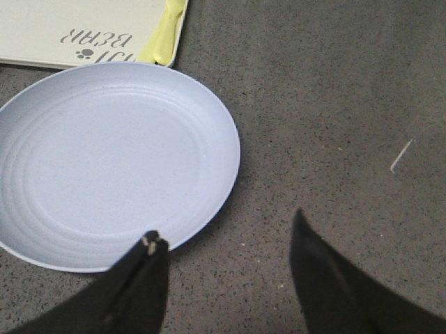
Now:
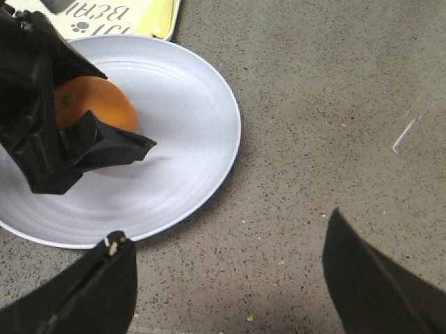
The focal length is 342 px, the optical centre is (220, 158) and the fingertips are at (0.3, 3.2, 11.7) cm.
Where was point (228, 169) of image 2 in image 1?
[227, 192]
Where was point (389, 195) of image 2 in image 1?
[386, 218]
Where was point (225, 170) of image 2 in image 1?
[225, 193]
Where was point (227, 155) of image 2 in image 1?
[227, 178]
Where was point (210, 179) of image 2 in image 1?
[210, 203]
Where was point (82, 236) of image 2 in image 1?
[84, 259]
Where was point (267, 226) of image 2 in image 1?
[266, 249]
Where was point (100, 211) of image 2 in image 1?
[102, 235]
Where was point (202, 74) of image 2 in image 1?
[202, 99]
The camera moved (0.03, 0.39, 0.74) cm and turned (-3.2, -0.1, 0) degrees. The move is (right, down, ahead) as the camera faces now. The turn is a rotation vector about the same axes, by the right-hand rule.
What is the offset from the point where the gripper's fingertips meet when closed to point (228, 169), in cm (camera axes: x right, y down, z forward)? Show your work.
Same point in image 1: (227, 192)
Lens distortion: small
Corrected for the turn = (227, 192) rotated by (3.2, 0.1, 0) degrees = (228, 173)
Shift in y = 173 - 169 = 4 px, too small to triangulate
Depth by eye: about 27.2 cm
Right of the camera = (x - centre x) * depth / focal length = (228 - 220) * 27.2 / 342 = 0.6 cm
Down from the camera = (y - centre y) * depth / focal length = (169 - 158) * 27.2 / 342 = 0.9 cm
From the fingertips = (right, down, depth) - fingertips = (0.6, 0.9, 27.2) - (0.3, 3.2, 11.7) = (0.3, -2.3, 15.5) cm
If I closed now, would that point be between the fingertips? no
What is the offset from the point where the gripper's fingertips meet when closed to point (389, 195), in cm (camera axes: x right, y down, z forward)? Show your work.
Same point in image 1: (386, 218)
Lens distortion: small
Corrected for the turn = (386, 218) rotated by (3.2, 0.1, 0) degrees = (385, 199)
Shift in x = 385 - 389 = -4 px, too small to triangulate
Depth by eye: about 30.4 cm
Right of the camera = (x - centre x) * depth / focal length = (389 - 220) * 30.4 / 342 = 15.0 cm
Down from the camera = (y - centre y) * depth / focal length = (195 - 158) * 30.4 / 342 = 3.3 cm
From the fingertips = (right, down, depth) - fingertips = (15.0, 3.3, 30.4) - (0.3, 3.2, 11.7) = (14.7, 0.1, 18.7) cm
If I closed now, would that point be between the fingertips? no
